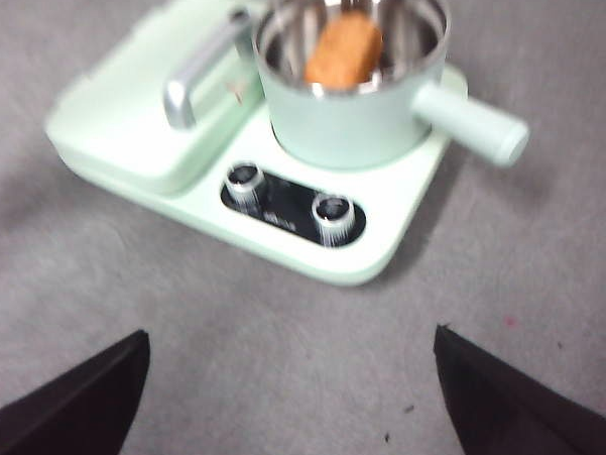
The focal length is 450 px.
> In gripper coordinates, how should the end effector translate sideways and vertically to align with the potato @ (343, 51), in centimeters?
right: 4.1 centimeters, up: 7.6 centimeters
